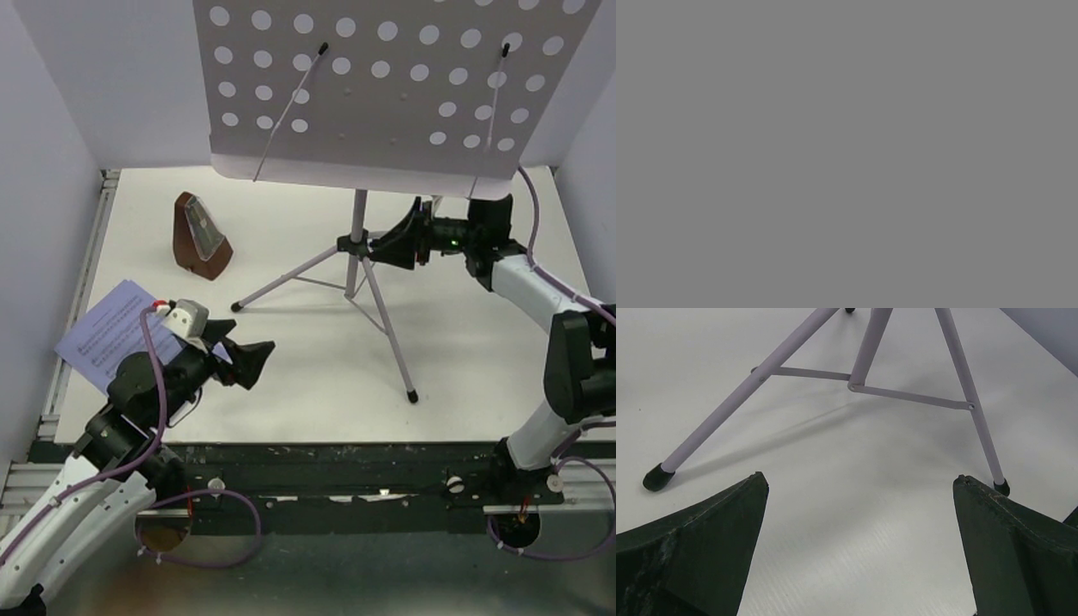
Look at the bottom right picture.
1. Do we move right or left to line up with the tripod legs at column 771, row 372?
The answer is left.
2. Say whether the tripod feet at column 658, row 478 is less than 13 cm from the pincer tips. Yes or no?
no
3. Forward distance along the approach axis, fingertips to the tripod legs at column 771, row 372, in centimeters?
Around 16.9 cm forward.
